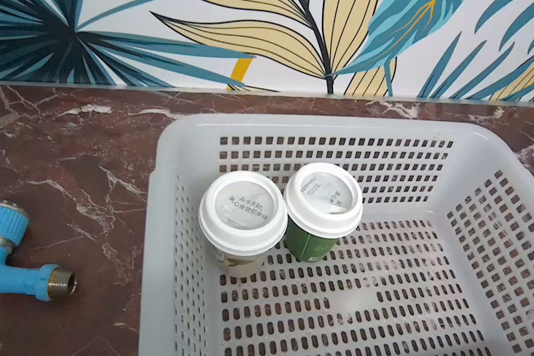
grip width for the yogurt cup seen at [244, 213]: 0.07 m
the yogurt cup seen at [244, 213] depth: 0.30 m
